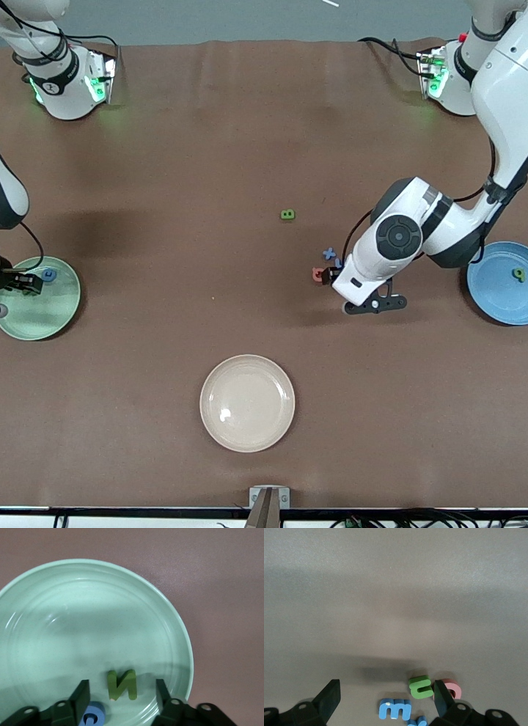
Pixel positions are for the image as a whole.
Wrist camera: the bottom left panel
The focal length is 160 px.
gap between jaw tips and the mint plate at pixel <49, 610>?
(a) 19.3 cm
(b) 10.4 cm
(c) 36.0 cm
b
